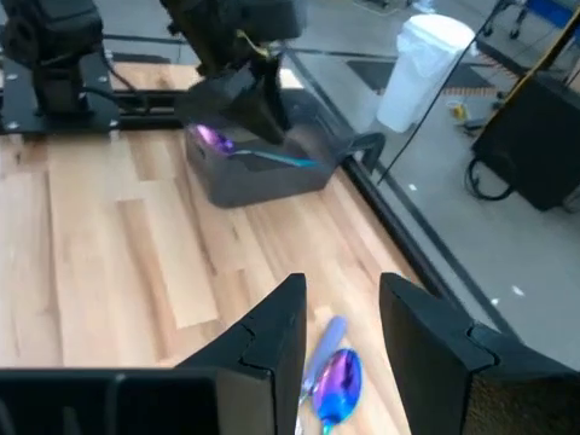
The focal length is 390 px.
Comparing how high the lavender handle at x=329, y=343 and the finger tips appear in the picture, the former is lower.
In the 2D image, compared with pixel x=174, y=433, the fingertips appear higher.
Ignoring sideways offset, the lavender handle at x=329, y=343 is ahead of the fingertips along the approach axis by 23.0 centimeters.
